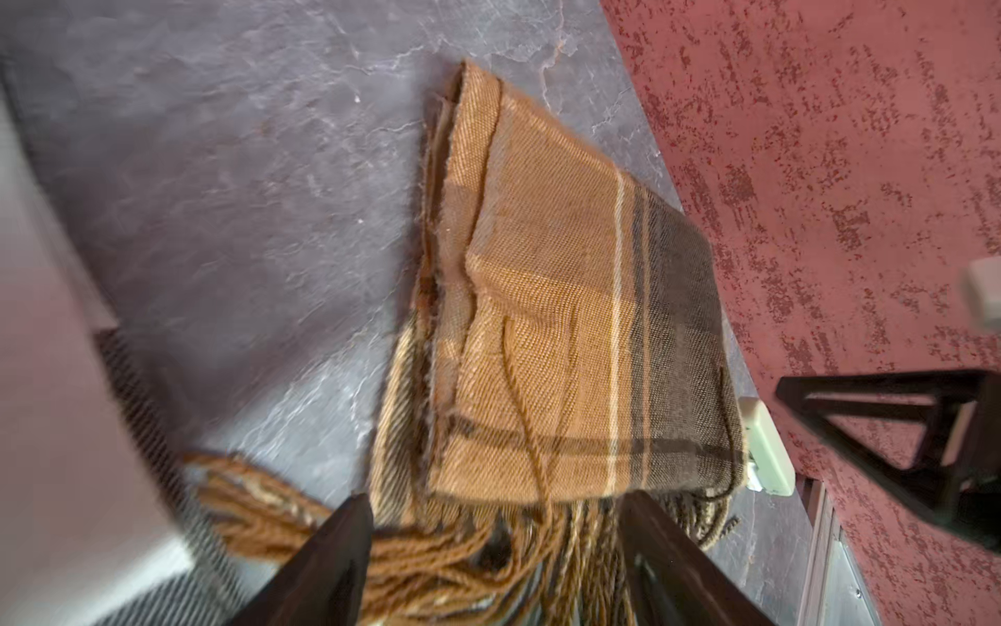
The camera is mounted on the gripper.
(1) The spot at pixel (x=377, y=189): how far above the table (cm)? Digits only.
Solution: 0
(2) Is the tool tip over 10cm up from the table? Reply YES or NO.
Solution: NO
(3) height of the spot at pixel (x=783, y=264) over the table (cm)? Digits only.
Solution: 4
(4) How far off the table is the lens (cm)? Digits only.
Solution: 17
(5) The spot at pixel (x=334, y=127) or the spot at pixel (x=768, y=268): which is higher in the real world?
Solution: spot at pixel (x=768, y=268)
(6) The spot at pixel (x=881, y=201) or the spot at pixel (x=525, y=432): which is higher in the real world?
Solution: spot at pixel (x=881, y=201)
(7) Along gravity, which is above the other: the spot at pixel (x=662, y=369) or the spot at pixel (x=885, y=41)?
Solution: spot at pixel (x=885, y=41)
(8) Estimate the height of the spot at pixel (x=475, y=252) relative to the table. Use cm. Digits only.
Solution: 2
